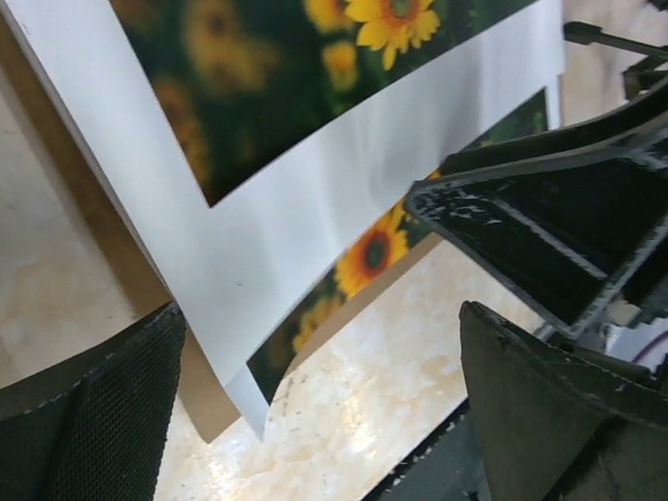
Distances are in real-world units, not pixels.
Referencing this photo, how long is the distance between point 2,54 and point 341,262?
0.142 m

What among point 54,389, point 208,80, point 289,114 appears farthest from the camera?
point 289,114

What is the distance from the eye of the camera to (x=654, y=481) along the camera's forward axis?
0.209ft

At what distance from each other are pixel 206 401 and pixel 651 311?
0.162 metres

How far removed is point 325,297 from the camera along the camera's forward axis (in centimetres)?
22.3

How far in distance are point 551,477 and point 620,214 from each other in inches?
4.27

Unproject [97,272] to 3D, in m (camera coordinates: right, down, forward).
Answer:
(-0.072, 0.007, 0.156)

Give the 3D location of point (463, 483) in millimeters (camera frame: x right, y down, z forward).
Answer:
(85, 155, 343)

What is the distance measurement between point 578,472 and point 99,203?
0.139m

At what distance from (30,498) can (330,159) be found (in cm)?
16.5

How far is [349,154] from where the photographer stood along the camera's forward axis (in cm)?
21.8

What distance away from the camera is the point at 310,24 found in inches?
7.53

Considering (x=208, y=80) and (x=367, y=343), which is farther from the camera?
(x=367, y=343)

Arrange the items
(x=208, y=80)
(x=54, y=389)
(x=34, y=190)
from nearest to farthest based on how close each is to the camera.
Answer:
(x=54, y=389)
(x=34, y=190)
(x=208, y=80)

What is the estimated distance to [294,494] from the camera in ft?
0.784

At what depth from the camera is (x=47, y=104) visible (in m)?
0.138

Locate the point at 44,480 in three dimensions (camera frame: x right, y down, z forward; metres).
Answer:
(-0.040, 0.032, 0.071)

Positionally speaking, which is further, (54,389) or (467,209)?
(467,209)

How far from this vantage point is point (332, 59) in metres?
0.202

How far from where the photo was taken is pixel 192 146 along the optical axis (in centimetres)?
16.8

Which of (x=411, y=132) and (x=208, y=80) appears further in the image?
(x=411, y=132)

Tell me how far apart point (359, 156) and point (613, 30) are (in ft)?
0.929

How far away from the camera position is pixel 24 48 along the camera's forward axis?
0.131 meters
